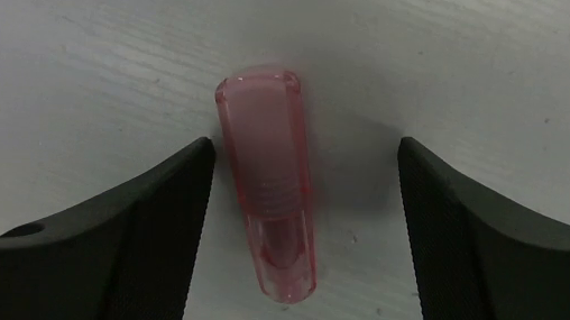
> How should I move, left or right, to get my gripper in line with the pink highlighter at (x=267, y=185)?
Left.
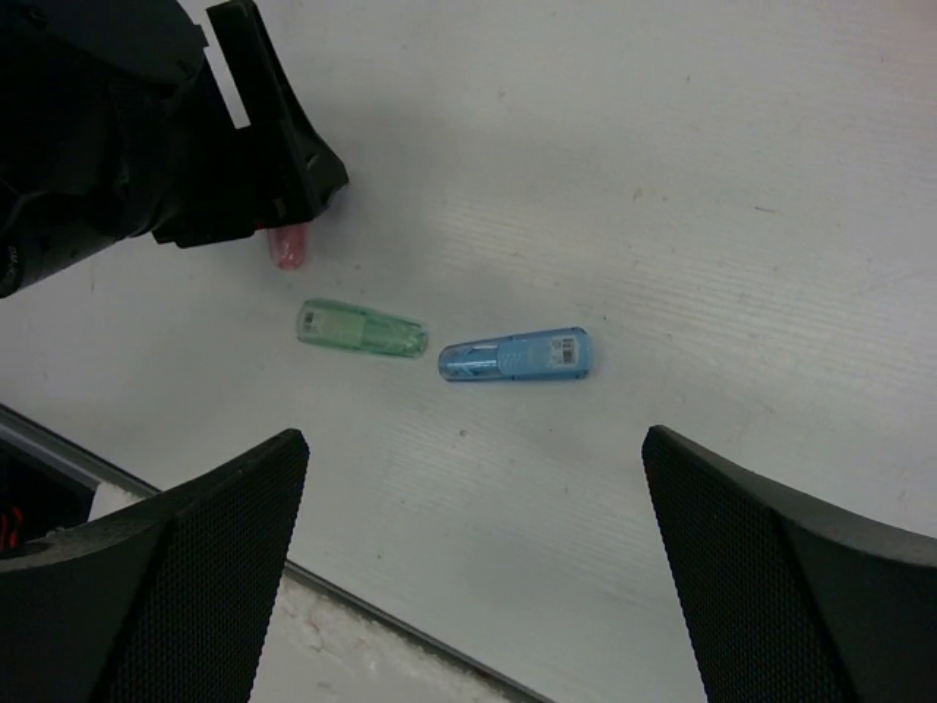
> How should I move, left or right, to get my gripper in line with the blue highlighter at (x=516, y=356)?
Right.
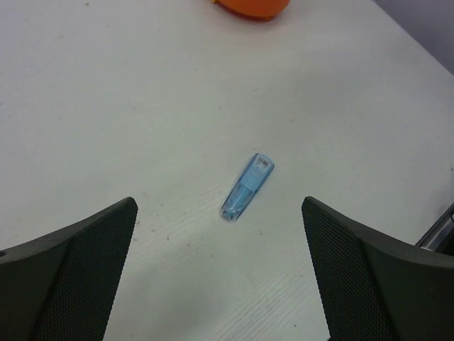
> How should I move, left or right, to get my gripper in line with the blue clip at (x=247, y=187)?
Right.
